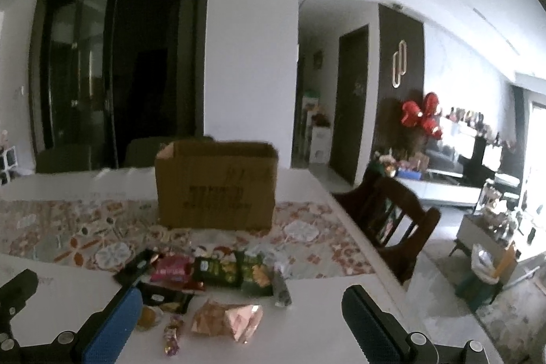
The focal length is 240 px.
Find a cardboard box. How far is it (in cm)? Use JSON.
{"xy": [211, 184], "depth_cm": 44.1}
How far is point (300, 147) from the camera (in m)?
3.780
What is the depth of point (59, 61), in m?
1.260
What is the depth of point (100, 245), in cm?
41.8
